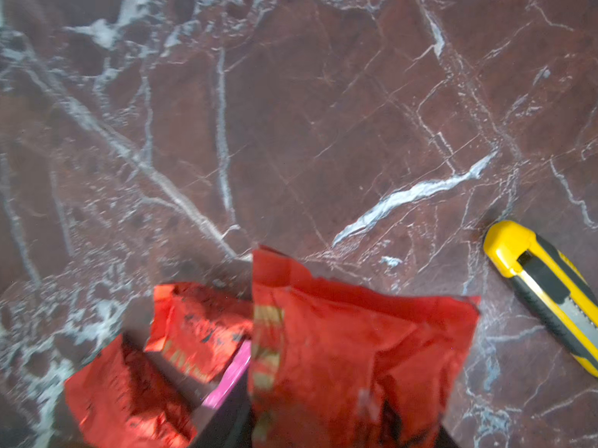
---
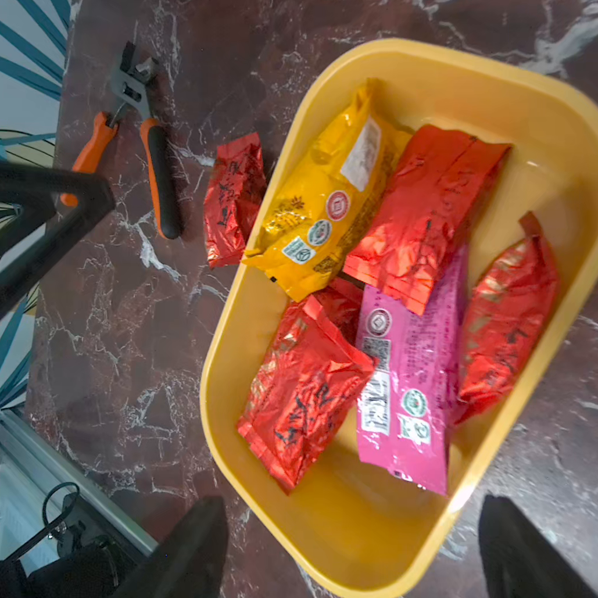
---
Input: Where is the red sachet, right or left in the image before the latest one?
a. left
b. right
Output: a. left
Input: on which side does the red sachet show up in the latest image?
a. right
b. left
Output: a. right
